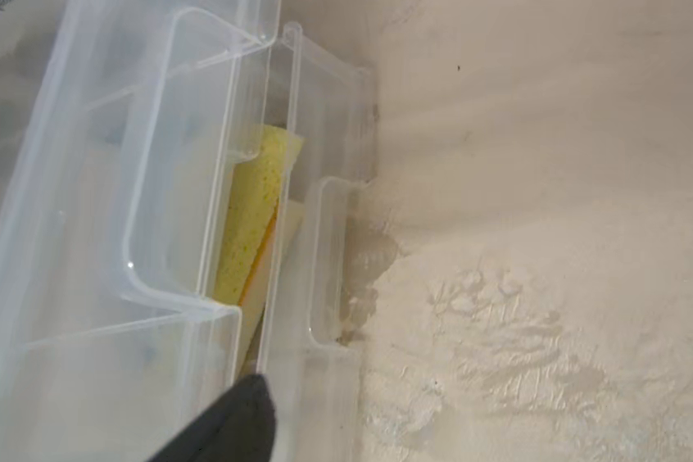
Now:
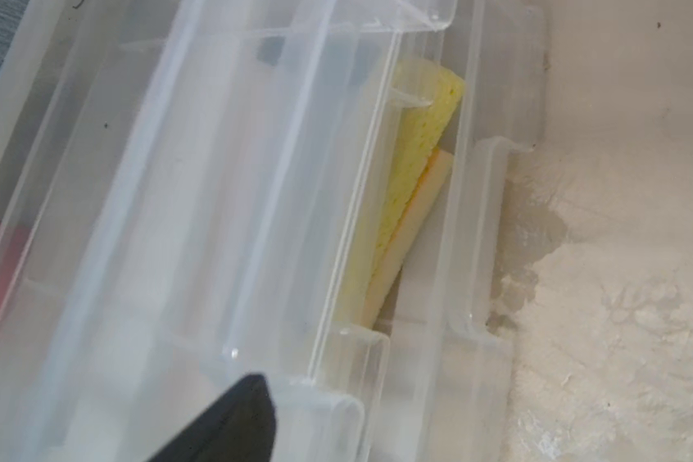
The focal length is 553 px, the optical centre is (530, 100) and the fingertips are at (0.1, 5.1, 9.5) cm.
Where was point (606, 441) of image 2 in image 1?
[435, 414]
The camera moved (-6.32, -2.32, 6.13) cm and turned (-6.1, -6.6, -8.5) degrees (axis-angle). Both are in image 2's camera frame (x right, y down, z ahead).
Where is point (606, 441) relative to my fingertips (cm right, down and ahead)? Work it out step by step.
Same point in image 1: (435, 414)
Lens distortion: small
Without the rotation = (435, 414) rotated by (6.1, 6.6, 8.5) degrees = (465, 325)
Disparity in x = 465 − 606 = -141 px
Pixels from centre = 465 − 530 = -65 px
Depth = (focal length × move right − pixels from centre × move ahead) / disparity = (553 × (-6.32) − (-65) × 6.13) / (-141) = (-3494.96 − (-398.45)) / (-141) = -3096.51 / (-141) = 22.0 cm
Right of the camera ≈ 3.0 cm
Down from the camera ≈ 12.7 cm
From the fingertips = (right, down, depth) − fingertips = (3.0, 12.7, 22.0) − (0.1, 5.1, 9.5) = (2.9, 7.6, 12.5) cm
Between the fingers? no
